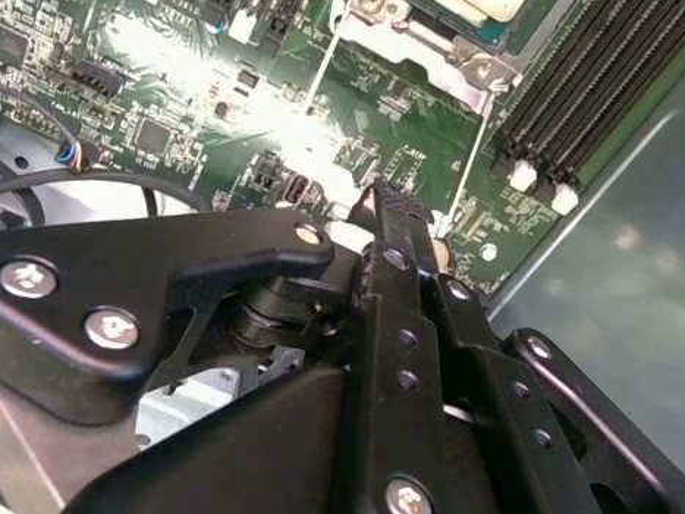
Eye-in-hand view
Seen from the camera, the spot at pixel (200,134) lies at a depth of 229 mm.
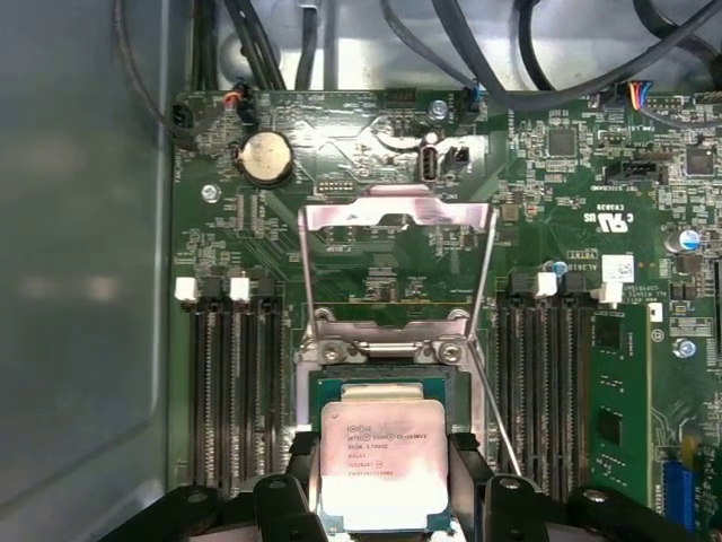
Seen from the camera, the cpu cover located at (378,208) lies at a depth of 181 mm.
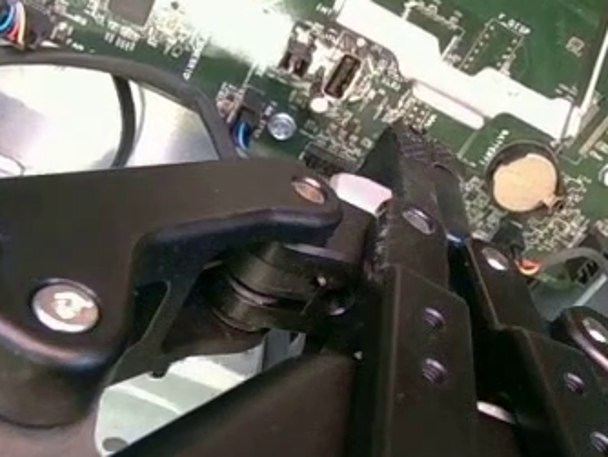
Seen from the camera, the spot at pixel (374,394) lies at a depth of 76 mm.
